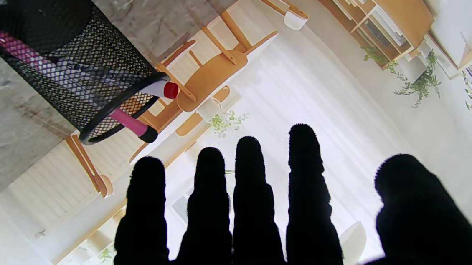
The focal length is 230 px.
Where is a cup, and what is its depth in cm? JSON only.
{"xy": [79, 59], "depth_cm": 18.0}
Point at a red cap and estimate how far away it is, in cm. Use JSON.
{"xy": [171, 91], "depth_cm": 19.0}
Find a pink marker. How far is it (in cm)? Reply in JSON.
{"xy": [126, 121], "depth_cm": 22.1}
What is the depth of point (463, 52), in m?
0.624
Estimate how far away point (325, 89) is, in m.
0.503
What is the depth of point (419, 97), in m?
0.543
